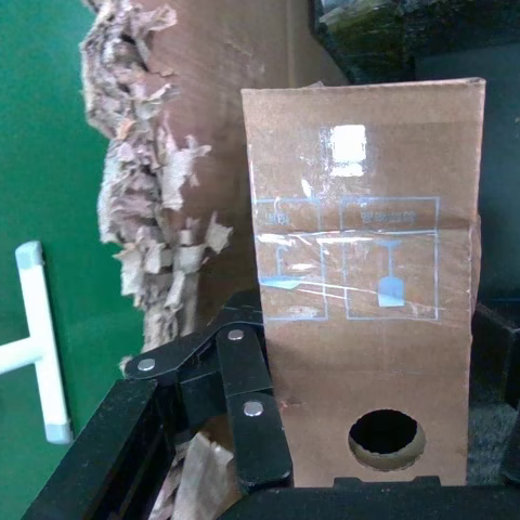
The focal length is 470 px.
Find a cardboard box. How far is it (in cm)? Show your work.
Position in the image: (364, 152)
Opposite edges: (261, 284), (476, 281)
Size in pixels = sqrt((476 - 261)**2 + (284 - 281)**2) = 215 px
Physical size ~ 5.6 cm
Distance from the camera = focal length * physical size / size in pixels = 470 * 5.6 / 215 = 12.2 cm
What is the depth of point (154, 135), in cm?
14.3
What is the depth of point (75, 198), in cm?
109.2
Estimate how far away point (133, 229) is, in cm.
14.2
